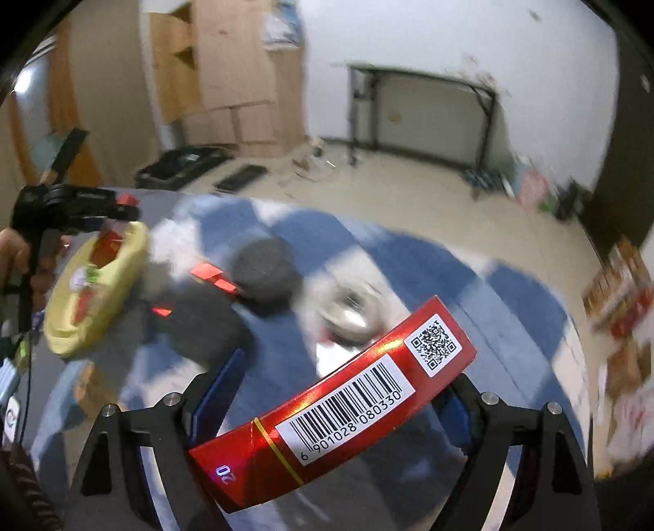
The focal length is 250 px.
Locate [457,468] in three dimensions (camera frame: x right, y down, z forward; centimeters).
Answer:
(9.1, 13.7, 12.6)

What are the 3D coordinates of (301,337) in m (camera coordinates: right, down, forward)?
(-0.025, 0.053, 0.221)

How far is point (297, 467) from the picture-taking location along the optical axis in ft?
0.201

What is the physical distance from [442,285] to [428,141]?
1808 millimetres

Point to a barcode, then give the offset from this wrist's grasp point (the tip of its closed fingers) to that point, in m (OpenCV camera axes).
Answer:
(348,404), offset (0.005, 0.004, -0.056)

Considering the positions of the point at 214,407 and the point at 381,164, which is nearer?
the point at 214,407

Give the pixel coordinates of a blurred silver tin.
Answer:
[352,311]

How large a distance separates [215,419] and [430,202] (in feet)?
4.718

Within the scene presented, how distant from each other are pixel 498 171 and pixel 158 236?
1.951m

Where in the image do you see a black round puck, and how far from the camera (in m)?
[266, 270], 0.223 m

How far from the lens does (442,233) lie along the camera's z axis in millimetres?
1120

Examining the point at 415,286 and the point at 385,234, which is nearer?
the point at 415,286

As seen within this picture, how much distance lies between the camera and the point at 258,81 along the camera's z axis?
4.375 feet

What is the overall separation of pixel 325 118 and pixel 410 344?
2175mm

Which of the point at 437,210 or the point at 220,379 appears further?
the point at 437,210

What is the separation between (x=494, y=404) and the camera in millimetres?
66

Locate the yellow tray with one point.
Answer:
(119, 262)

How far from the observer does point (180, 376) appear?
8.60 inches

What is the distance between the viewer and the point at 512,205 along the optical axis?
1288 millimetres

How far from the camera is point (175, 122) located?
1.753 metres

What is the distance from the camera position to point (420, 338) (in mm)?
84
